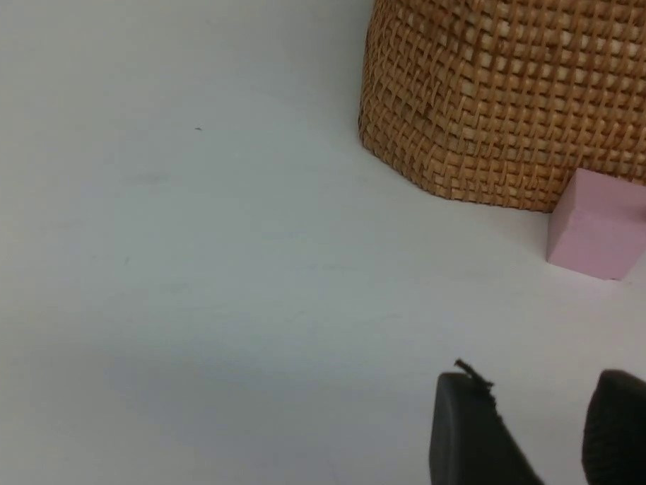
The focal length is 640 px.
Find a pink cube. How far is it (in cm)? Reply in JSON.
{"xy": [599, 225], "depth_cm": 28.4}
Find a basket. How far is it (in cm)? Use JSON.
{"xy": [527, 87], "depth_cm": 27.9}
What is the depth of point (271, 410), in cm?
23.2
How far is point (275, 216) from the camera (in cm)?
30.6
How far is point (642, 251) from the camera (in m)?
0.286
